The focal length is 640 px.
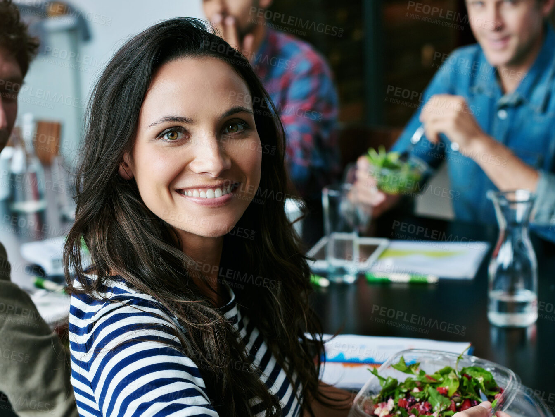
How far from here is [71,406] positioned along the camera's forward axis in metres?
1.16

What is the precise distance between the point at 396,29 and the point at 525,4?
260 centimetres

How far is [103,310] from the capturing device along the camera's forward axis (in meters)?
0.82

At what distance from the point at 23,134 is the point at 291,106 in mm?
1156

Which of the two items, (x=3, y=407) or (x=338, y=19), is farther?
(x=338, y=19)

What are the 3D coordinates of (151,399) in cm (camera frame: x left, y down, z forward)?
(14, 22, 72)

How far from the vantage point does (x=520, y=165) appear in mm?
2076

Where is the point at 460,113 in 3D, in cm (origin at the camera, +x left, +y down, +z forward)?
(-58, -30, 208)

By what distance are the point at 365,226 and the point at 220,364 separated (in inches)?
47.1

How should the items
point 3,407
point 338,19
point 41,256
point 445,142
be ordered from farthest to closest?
point 338,19, point 445,142, point 41,256, point 3,407

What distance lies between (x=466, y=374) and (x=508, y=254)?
469 mm

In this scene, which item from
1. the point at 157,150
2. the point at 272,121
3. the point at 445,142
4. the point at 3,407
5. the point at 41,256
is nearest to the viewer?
the point at 157,150

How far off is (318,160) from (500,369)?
1.74 meters

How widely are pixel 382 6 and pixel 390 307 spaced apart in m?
3.60

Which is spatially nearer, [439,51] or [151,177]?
[151,177]

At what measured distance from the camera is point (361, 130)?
316 cm

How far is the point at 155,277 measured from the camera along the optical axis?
0.90 meters

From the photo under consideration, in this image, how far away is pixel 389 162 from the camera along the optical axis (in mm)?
2219

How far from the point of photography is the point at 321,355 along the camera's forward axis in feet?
4.10

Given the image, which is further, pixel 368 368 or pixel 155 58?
pixel 368 368

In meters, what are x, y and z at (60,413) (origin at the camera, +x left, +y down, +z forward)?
(0.40, 0.38, 1.15)

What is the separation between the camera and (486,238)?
6.37ft

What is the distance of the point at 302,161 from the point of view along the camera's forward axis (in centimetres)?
263
